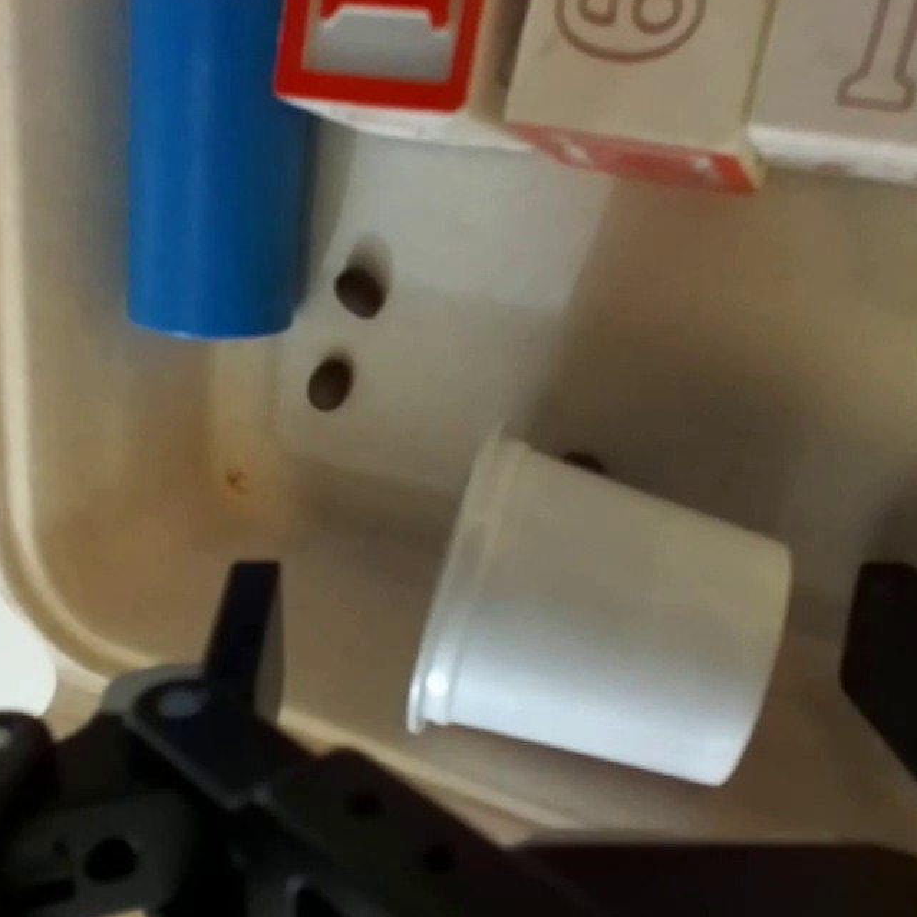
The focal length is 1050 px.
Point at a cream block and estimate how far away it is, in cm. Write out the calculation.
Position in the image: (642, 65)
Opposite edges: (513, 66), (750, 85)
Size in the image = sqrt((750 - 513)^2 + (85 - 66)^2) = 238 px
True size: about 2.9 cm
Distance from the camera = focal length * true size / size in the image = 1050 * 2.9 / 238 = 12.8 cm
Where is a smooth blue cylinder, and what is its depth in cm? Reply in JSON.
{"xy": [218, 168], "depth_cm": 17.0}
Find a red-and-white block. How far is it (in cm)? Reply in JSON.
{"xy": [382, 53], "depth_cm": 14.2}
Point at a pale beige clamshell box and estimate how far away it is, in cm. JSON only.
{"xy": [2, 340], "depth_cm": 18.4}
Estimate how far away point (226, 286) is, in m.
0.177
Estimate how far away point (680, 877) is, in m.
0.091
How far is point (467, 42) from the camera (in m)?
0.136
